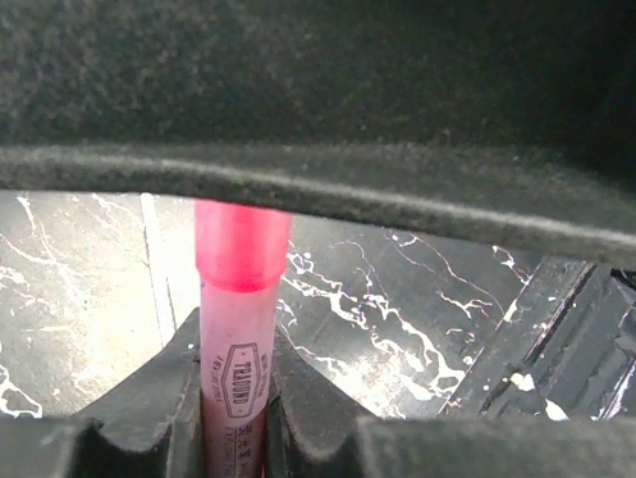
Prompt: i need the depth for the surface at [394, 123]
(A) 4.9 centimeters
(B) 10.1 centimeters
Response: (A) 4.9 centimeters

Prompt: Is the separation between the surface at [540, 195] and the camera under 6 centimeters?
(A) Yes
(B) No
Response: (A) Yes

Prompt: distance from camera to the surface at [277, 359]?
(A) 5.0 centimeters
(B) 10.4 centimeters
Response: (B) 10.4 centimeters

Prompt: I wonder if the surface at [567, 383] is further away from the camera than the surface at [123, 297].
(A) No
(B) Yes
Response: (B) Yes

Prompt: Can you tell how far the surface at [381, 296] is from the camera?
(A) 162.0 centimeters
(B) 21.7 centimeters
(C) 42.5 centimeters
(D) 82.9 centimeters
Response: (C) 42.5 centimeters

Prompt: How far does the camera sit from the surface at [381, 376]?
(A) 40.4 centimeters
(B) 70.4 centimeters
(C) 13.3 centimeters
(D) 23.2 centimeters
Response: (A) 40.4 centimeters

